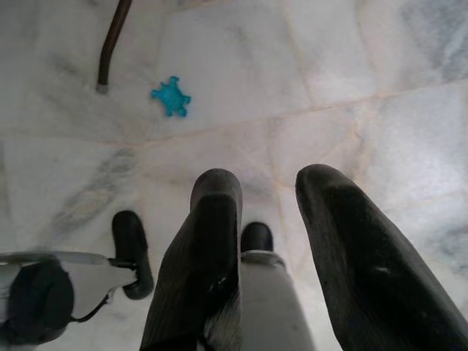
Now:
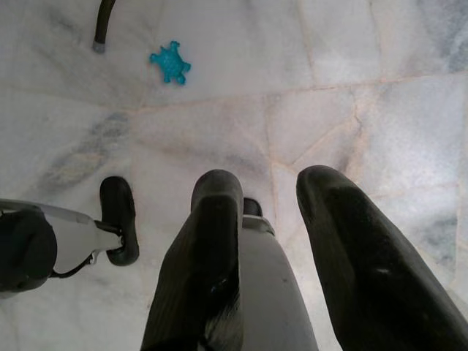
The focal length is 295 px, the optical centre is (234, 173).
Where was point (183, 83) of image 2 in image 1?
[184, 115]
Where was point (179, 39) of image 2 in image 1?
[178, 73]
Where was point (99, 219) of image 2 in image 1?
[113, 256]
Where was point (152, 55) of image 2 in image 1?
[153, 91]
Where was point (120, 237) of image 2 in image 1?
[134, 271]
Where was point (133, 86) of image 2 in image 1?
[137, 122]
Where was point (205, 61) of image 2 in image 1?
[204, 93]
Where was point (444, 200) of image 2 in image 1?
[454, 209]
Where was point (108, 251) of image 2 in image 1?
[124, 287]
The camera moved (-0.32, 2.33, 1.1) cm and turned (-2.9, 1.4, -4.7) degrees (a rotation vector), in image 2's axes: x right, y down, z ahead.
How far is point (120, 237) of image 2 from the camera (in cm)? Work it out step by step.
In image 1: (134, 271)
Lens distortion: small
Corrected for the turn = (134, 271) rotated by (2.9, -1.4, 4.7) degrees = (120, 247)
Parallax in y = 247 - 237 = 10 px
Pixels from centre = 247 - 173 = 74 px
Depth = (focal length * move down - pixels from centre * move ahead) / parallax = (295 * 2.33 - 74 * 1.1) / 10 = (687.35 - 81.4) / 10 = 605.95 / 10 = 60.6 cm
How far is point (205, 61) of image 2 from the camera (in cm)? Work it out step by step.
In image 1: (204, 93)
Lens distortion: small
Corrected for the turn = (204, 93) rotated by (2.9, -1.4, 4.7) degrees = (204, 74)
Parallax in y = 74 - 61 = 13 px
Pixels from centre = 74 - 173 = -99 px
Depth = (focal length * move down - pixels from centre * move ahead) / parallax = (295 * 2.33 - (-99) * 1.1) / 13 = (687.35 - (-108.9)) / 13 = 796.25 / 13 = 61.2 cm
